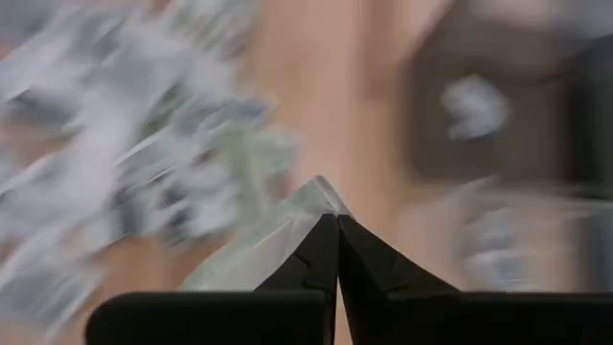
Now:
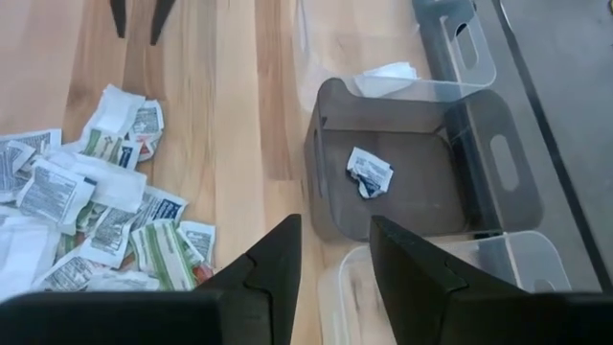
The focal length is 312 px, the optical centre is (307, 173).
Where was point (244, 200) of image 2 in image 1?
[336, 120]
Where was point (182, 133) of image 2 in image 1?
[278, 34]
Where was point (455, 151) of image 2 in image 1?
[577, 109]
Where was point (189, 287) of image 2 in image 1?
[271, 199]
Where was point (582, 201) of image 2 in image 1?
out of view
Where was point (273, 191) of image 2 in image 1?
[368, 115]
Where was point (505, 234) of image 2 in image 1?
out of view
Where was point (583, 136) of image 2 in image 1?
out of view
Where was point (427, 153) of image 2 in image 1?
[543, 106]
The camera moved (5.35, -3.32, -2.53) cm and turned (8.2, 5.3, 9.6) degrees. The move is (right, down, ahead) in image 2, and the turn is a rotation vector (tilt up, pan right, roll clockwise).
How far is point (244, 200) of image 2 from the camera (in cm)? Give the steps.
Match in image 1: (336, 120)
Lens distortion: small
With the camera's turn undone = (336, 120) rotated by (-8.2, -5.3, -9.6) degrees = (302, 163)
Parallax in x = 302 - 244 = 58 px
Pixels from centre = 302 - 307 = -5 px
Depth = (focal length * move right - pixels from centre * move ahead) / parallax = (312 * 5.35 - (-5) * (-2.53)) / 58 = (1669.2 - 12.65) / 58 = 1656.55 / 58 = 28.6 cm
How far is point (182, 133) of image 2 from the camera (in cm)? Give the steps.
Match in image 1: (278, 34)
Lens distortion: small
With the camera's turn undone = (278, 34) rotated by (-8.2, -5.3, -9.6) degrees = (232, 92)
Parallax in x = 232 - 182 = 50 px
Pixels from centre = 232 - 307 = -75 px
Depth = (focal length * move right - pixels from centre * move ahead) / parallax = (312 * 5.35 - (-75) * (-2.53)) / 50 = (1669.2 - 189.75) / 50 = 1479.45 / 50 = 29.6 cm
